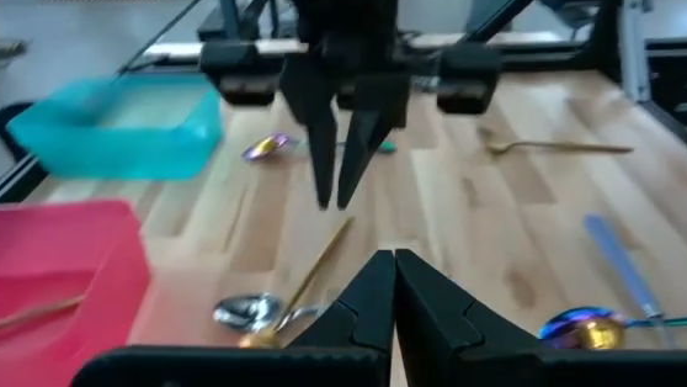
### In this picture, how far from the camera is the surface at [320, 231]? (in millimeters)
365 millimeters

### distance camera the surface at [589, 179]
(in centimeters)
39.9 centimeters

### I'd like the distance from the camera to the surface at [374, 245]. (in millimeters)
346 millimeters

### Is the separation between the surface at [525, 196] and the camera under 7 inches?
No

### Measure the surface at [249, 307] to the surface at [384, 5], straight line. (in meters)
0.218 meters

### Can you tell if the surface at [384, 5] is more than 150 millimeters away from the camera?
Yes

